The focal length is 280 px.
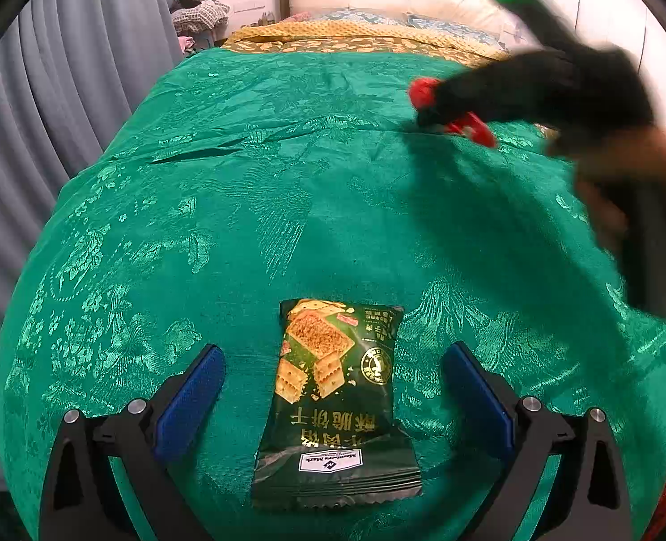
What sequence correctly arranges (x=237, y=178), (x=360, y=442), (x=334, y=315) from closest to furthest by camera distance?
1. (x=360, y=442)
2. (x=334, y=315)
3. (x=237, y=178)

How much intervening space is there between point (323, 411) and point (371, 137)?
0.217 meters

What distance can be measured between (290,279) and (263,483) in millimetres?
94

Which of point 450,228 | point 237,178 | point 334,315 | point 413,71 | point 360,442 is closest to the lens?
point 360,442

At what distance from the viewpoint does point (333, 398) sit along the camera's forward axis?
0.088 m

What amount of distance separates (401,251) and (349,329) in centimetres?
6.3

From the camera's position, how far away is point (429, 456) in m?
0.084

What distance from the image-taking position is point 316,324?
10.1 cm

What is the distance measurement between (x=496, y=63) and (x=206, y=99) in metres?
0.383

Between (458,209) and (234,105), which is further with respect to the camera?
(234,105)

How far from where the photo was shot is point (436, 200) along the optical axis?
17.1cm

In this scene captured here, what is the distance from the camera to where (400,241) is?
0.149m

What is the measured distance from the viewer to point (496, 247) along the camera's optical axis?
148mm

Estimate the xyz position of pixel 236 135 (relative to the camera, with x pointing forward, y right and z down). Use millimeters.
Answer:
(228, -92, -129)

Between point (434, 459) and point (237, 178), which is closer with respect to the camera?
point (434, 459)

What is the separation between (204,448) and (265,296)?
0.077 metres

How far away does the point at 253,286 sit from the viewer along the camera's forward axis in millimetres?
133

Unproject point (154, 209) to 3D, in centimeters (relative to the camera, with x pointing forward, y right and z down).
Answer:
(17.2, -13.5, -4.6)

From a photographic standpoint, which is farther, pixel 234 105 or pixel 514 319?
pixel 234 105

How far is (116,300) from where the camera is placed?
12.8 cm

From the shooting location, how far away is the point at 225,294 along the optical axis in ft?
0.429

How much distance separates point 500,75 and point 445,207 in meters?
0.096

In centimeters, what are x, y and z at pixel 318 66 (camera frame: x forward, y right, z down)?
(37.6, -2.5, -34.9)
